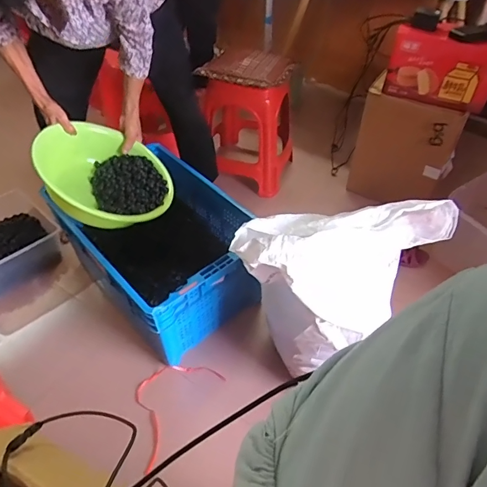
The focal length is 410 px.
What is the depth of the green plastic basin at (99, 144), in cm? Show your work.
Edges: (33, 139), (166, 211)
Actual size ≈ 40.9 cm
Size in the image = √((166 − 33)² + (211 − 139)²) = 151 px
Depth = focal length × actual size / size in the image = 410 × 40.9 / 151 = 111.1 cm
